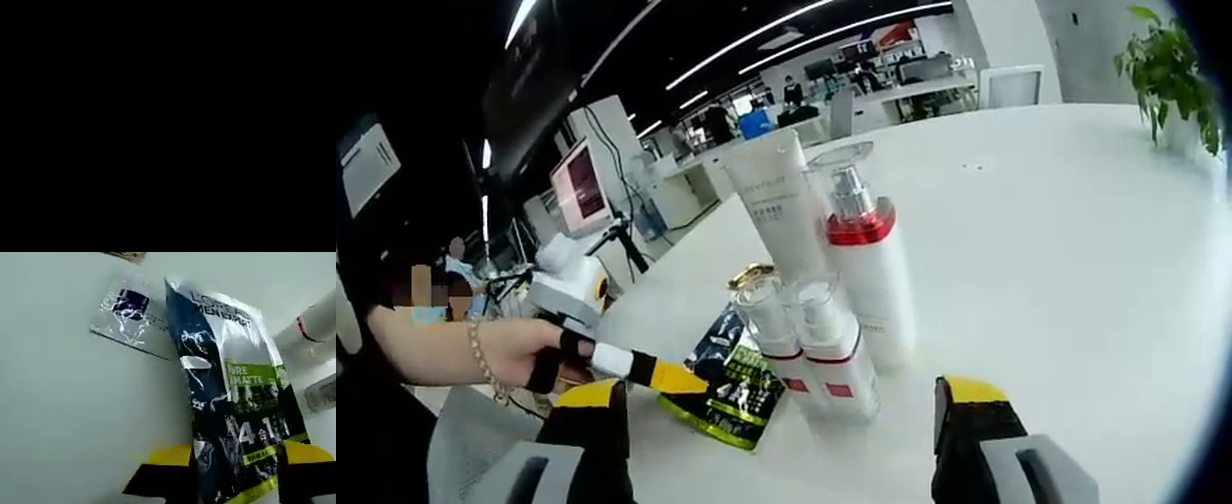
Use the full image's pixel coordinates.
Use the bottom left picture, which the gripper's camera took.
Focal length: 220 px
distance camera the dark sachet at <228, 396>
=> 143 mm.
how about the silver packet at <130, 310>, is it farther than 370 mm from the camera
(Y/N)
=> N.
what depth is the spot at pixel <208, 365> at
=> 140 mm.
Taking depth into account, what's the distance between the dark sachet at <228, 396> and the silver packet at <130, 310>?
=> 91 mm.
